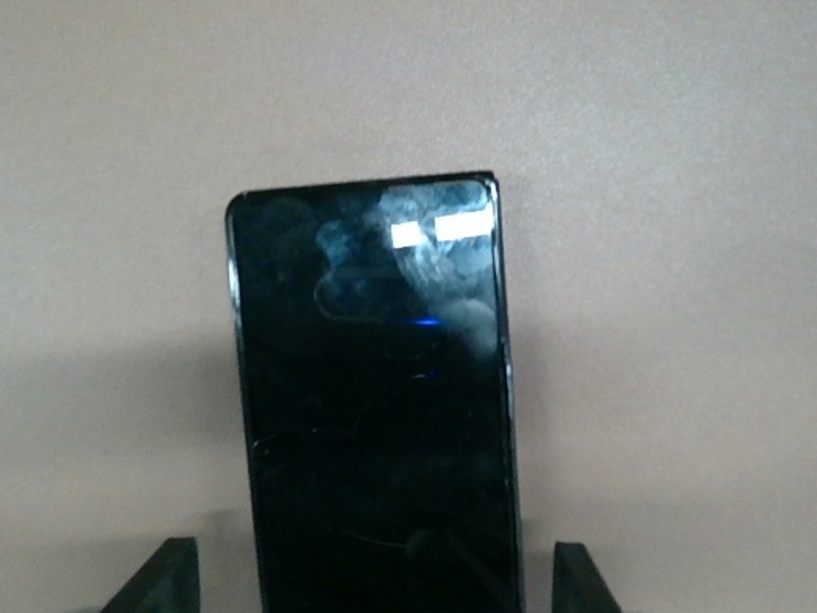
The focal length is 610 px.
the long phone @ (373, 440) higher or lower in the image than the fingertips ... Higher.
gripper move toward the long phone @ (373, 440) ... 0 cm to the left, then 3 cm up, then 1 cm back.
